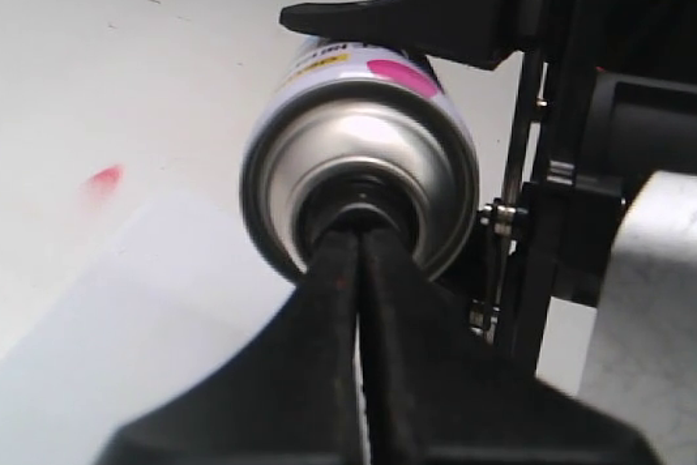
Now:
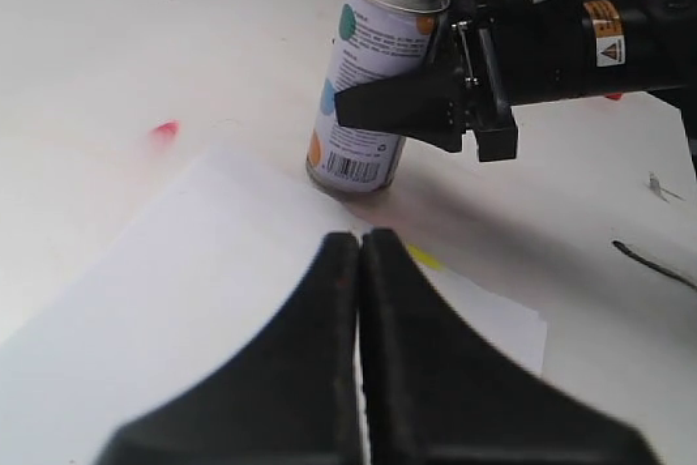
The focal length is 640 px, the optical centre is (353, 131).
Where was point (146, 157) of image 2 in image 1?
[82, 210]
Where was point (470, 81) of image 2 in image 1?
moved
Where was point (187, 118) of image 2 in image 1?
[130, 161]
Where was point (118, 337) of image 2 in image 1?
[44, 435]
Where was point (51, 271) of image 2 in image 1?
out of view
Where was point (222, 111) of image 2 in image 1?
[170, 150]
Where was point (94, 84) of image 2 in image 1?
[23, 129]
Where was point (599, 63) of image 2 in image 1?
moved
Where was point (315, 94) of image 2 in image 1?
hidden
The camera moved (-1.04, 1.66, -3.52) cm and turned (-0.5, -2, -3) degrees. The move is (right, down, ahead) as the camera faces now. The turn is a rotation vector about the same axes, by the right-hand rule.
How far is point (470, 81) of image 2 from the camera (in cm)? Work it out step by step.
In image 1: it moved, so can't triangulate
Depth ≈ 32.4 cm
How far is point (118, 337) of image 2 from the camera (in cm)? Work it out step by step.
In image 1: (44, 435)
Lens distortion: small
Without the rotation = (44, 435) rotated by (0.5, 2, 3) degrees = (57, 408)
Disparity in y = 408 − 337 = 71 px
Pixels from centre = 408 − 131 = 277 px
Depth = (focal length × move down − pixels from centre × move ahead) / disparity = (640 × 1.66 − 277 × (-3.52)) / 71 = (1062.4 − (-975.04)) / 71 = 2037.44 / 71 = 28.7 cm
